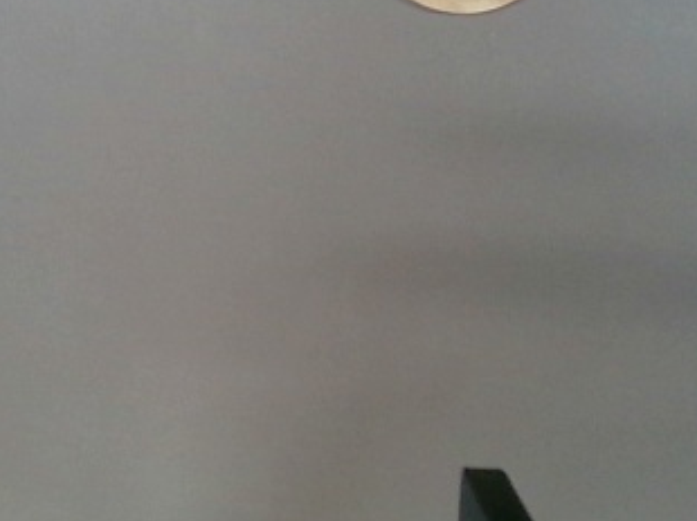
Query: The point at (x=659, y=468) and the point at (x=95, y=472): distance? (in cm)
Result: 43.1cm.
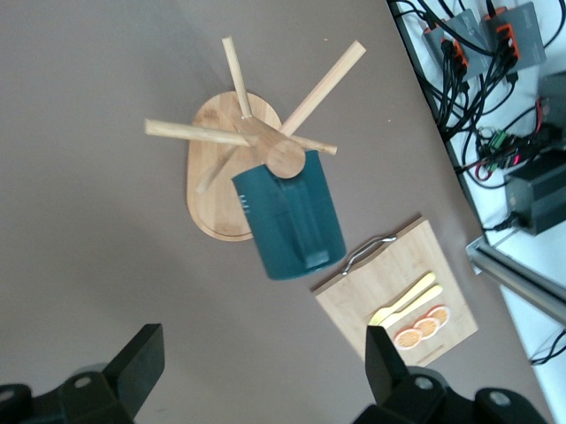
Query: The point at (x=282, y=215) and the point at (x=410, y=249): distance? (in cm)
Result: 41.8cm.
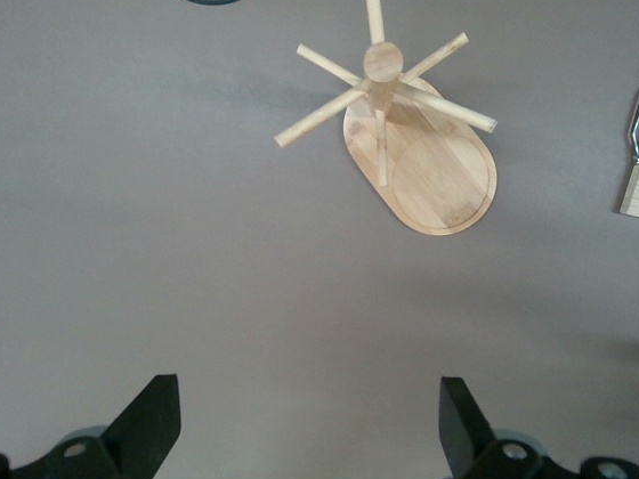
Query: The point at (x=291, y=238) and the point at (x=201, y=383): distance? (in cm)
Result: 25.6cm.
